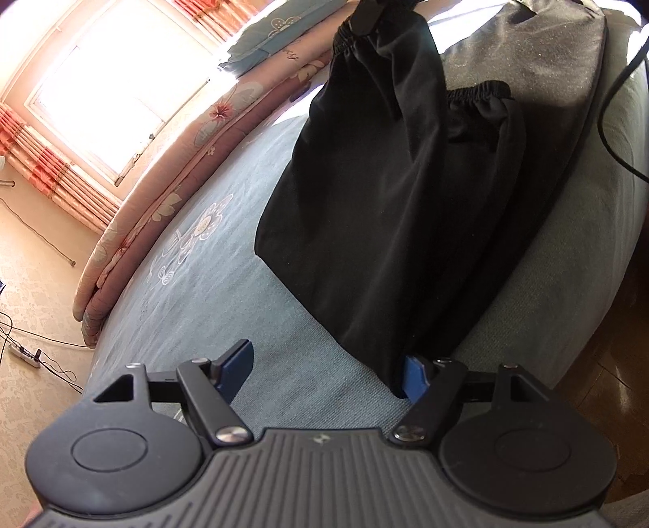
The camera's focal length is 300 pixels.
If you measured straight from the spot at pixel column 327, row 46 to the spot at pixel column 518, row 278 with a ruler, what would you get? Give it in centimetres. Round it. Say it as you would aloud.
one hundred fifteen centimetres
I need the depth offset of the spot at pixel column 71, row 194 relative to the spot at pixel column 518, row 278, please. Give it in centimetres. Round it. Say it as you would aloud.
one hundred sixty-six centimetres
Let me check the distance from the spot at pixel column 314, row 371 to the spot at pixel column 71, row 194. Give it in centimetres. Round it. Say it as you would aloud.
two hundred sixty-nine centimetres
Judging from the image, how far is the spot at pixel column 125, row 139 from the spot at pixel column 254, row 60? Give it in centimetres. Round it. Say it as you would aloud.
one hundred ninety-four centimetres
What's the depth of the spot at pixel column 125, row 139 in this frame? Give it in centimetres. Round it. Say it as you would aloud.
two hundred four centimetres
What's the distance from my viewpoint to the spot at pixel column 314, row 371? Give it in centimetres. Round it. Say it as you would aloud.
nineteen centimetres
